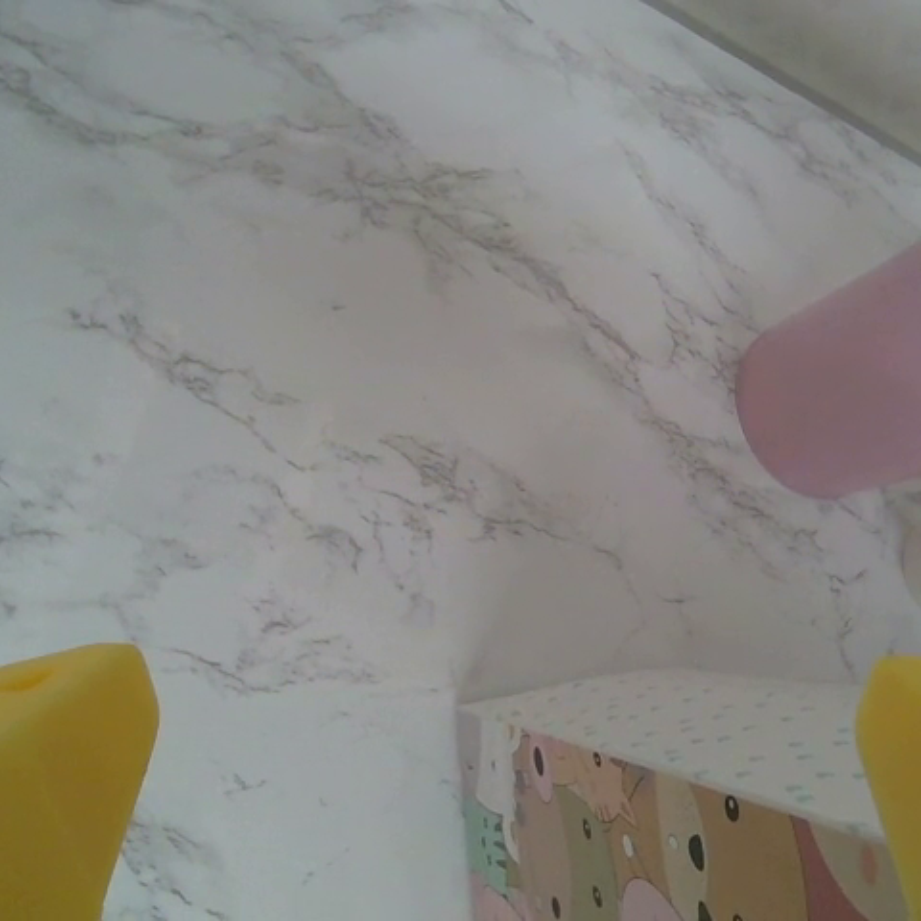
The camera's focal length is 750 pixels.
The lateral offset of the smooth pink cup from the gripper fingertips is 6.8 inches to the right.
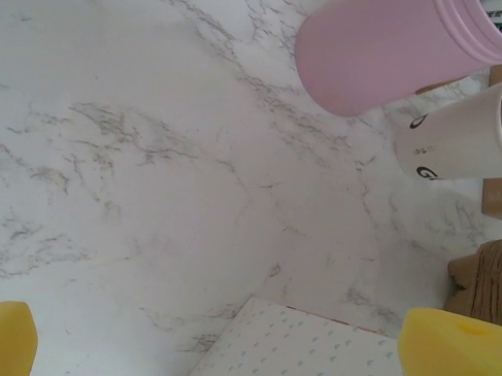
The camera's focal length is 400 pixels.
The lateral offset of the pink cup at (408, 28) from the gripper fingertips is 4.9 inches to the right.
